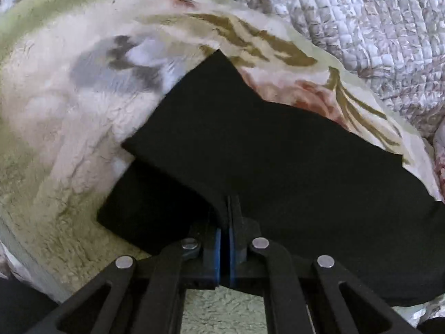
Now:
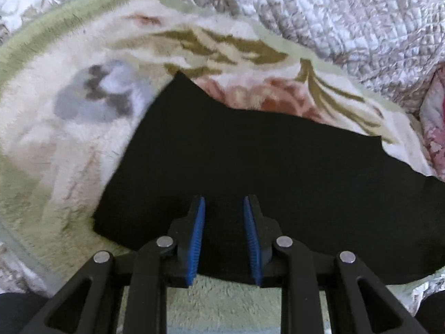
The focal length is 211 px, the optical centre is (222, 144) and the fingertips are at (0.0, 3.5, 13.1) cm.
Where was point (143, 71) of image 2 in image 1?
[175, 48]
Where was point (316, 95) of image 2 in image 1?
[342, 105]
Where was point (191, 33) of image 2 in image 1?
[228, 21]
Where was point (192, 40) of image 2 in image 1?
[228, 28]
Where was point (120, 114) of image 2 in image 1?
[148, 87]
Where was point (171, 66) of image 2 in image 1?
[207, 47]
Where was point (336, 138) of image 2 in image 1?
[362, 149]
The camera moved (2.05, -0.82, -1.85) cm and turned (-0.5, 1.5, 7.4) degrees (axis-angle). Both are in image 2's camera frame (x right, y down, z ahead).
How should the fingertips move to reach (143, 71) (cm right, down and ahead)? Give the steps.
Same point in image 1: (175, 48)
Lens distortion: noticeable, but triangulation still works here
With the camera's turn undone = (175, 48) rotated by (0.5, -1.5, -7.4) degrees = (157, 52)
Parallax in y = 52 − 71 = -19 px
Pixels from centre = 52 − 144 = -92 px
Depth = (focal length × move down − pixels from centre × move ahead) ÷ parallax = (211 × (-0.82) − (-92) × (-1.85)) ÷ (-19) = (-173.02 − 170.2) ÷ (-19) = -343.22 ÷ (-19) = 18.1 cm
Right of the camera ≈ -7.5 cm
Down from the camera ≈ -7.0 cm
Offset = (right, down, depth) − fingertips = (-7.5, -7.0, 18.1) − (0.0, 3.5, 13.1) = (-7.5, -10.5, 5.0) cm
Is that point where the fingertips would close? no
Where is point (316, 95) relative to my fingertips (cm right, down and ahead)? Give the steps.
Same point in image 1: (342, 105)
Lens distortion: too large to triangulate
Depth by eye ≈ 30.9 cm
Right of the camera ≈ 15.1 cm
Down from the camera ≈ -8.0 cm
Offset = (right, down, depth) − fingertips = (15.1, -8.0, 30.9) − (0.0, 3.5, 13.1) = (15.1, -11.5, 17.8) cm
Is that point where the fingertips would close? no
